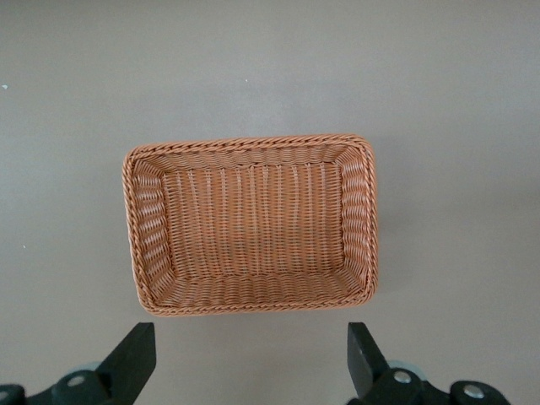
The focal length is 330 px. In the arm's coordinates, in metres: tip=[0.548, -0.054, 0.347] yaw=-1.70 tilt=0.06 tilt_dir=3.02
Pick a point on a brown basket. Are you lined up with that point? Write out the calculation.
Brown basket: pixel (245, 224)
Going straight down, the gripper lands at: (265, 213)
Error right in the image ≈ -0.032 m
Error up in the image ≈ -0.016 m
Image right, in the arm's axes = (cos(yaw), sin(yaw)) = (cos(-1.70), sin(-1.70)) = (-0.129, -0.992)
Image up, in the arm's axes = (-sin(yaw), cos(yaw)) = (0.992, -0.129)
Move = error right * image right + error up * image up = -0.032 * (-0.129, -0.992) + (-0.016) * (0.992, -0.129) = (-0.012, 0.034) m
Goal = tip + move = (0.548, -0.054) + (-0.012, 0.034) = (0.536, -0.020) m
Distance to move = sqrt((-0.012)^2 + 0.034^2) = 0.036 m
Lined up (within 0.02 m)? 0.036 >= 0.02, so no
